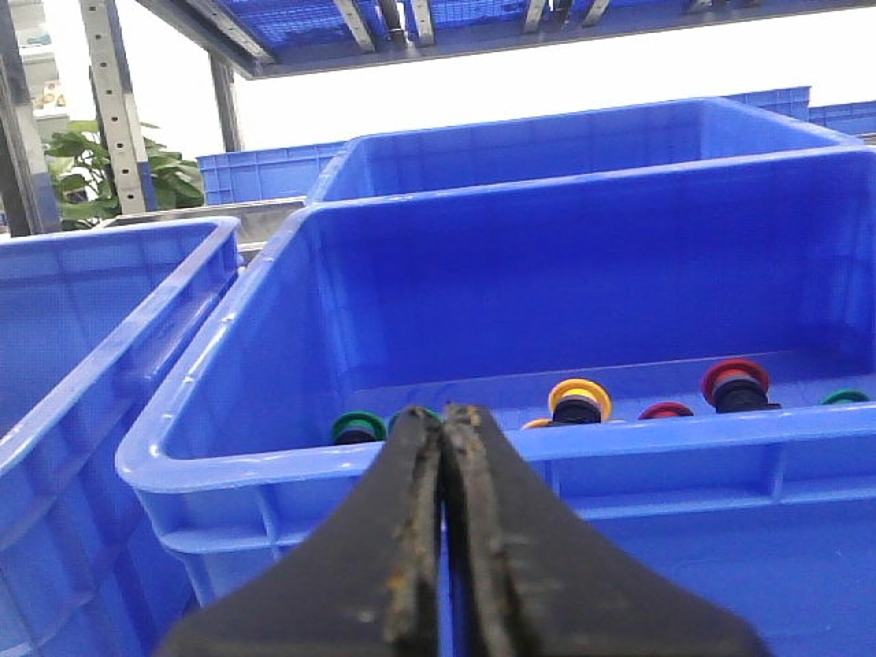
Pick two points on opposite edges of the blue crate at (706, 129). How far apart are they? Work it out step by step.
Physical size ≈ 43.0 cm
Opposite edges: (321, 172), (790, 119)
Size in the image = √((790 − 321)² + (172 − 119)²) = 472 px
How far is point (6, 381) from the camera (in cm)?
54.9
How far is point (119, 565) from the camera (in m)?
0.30
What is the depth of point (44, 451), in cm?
25.3
